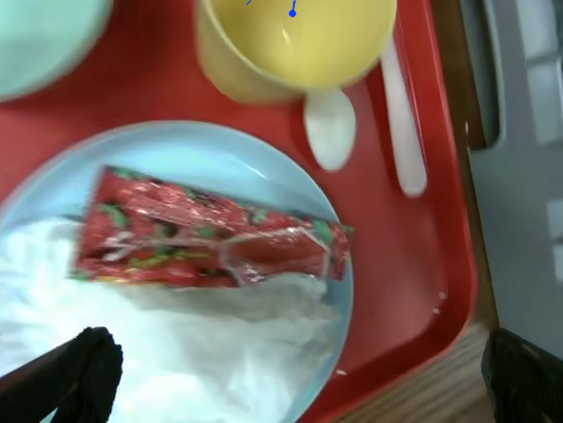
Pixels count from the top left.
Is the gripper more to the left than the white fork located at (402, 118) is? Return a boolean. True
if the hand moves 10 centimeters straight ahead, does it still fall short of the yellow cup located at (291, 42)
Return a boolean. True
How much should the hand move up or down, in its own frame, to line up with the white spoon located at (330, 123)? Up: 1.9 centimeters
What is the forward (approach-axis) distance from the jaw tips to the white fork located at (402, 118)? 18.2 centimeters
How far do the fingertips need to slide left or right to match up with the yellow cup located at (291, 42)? Left: 0.6 centimeters
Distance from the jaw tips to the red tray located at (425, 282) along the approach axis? 15.6 centimeters
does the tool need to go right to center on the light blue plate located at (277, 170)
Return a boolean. False
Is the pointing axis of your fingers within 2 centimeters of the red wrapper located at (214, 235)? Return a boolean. False
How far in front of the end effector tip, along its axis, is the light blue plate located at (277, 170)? 14.1 centimeters
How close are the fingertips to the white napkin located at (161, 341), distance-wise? 11.6 centimeters
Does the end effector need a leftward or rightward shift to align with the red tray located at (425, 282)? Right
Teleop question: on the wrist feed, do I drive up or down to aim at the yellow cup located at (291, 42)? Up
